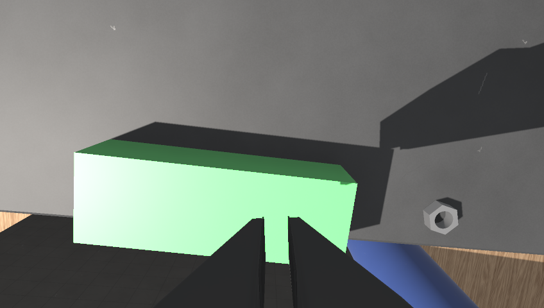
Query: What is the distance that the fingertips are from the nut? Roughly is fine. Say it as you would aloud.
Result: five inches
